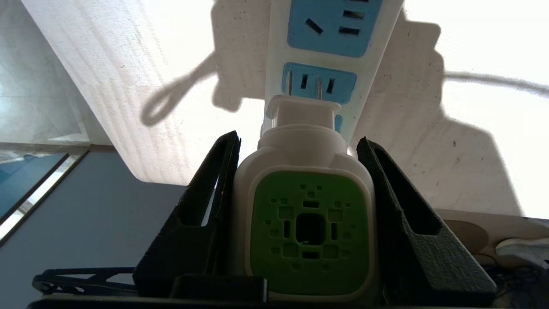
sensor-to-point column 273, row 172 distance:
0.08 m
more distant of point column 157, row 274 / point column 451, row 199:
point column 451, row 199
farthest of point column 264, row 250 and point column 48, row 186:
point column 48, row 186
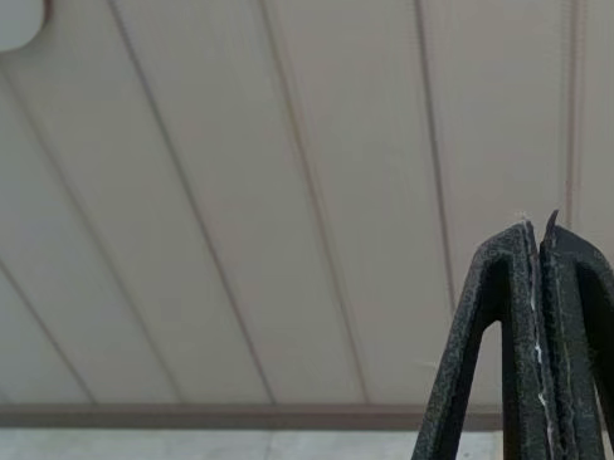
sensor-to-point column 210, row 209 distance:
0.85 m
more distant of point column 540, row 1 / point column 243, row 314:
point column 243, row 314
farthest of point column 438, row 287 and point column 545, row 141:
point column 438, row 287
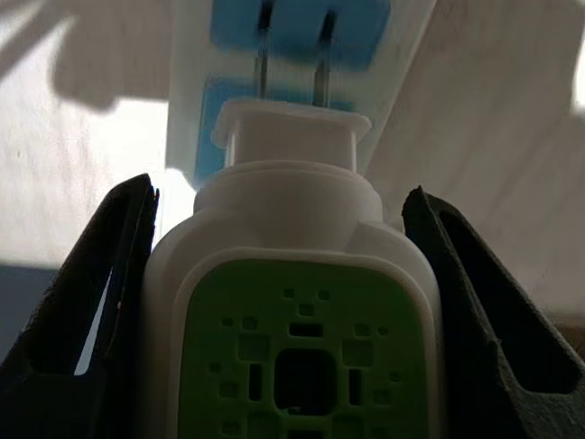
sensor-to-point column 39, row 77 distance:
0.17 m
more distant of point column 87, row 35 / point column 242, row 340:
point column 87, row 35
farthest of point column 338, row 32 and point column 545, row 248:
point column 545, row 248
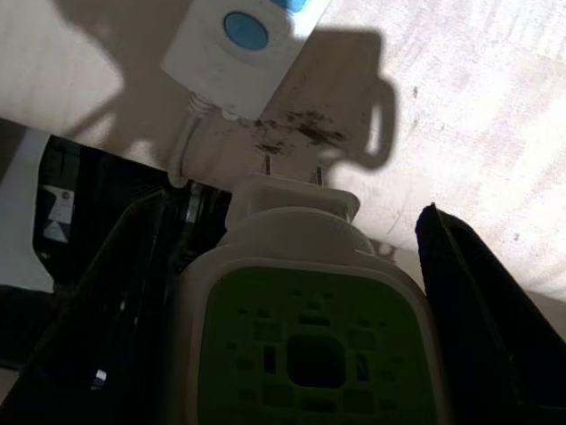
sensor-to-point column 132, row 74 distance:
0.29 m
